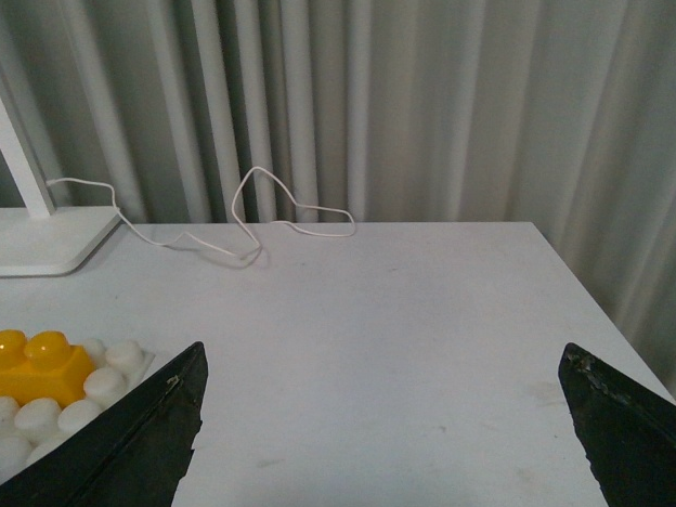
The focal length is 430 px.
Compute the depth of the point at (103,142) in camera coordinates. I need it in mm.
The camera is 574mm from the point at (103,142).
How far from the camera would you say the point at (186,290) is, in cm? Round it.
It's 46cm away.
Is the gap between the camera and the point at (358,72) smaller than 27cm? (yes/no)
no
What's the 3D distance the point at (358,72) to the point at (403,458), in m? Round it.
approx 0.42m
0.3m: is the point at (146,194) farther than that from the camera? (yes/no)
yes
